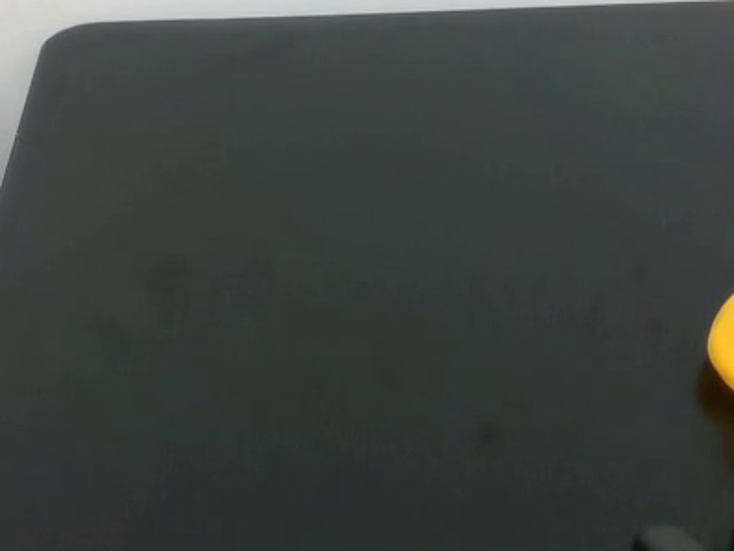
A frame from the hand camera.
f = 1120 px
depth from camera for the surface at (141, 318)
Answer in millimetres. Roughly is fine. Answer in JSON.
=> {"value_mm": 473}
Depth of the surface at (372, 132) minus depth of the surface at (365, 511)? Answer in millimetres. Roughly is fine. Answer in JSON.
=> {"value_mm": 201}
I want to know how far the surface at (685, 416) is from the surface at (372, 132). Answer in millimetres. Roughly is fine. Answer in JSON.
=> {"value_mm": 235}
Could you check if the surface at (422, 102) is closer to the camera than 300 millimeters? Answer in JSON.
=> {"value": false}
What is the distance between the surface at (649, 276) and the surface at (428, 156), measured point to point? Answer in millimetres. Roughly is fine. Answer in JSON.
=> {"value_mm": 133}
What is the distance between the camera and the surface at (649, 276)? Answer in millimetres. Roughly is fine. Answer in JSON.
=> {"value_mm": 508}
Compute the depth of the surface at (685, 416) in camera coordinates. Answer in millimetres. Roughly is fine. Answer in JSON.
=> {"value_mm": 439}
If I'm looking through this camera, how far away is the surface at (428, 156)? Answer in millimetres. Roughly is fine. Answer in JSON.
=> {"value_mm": 580}
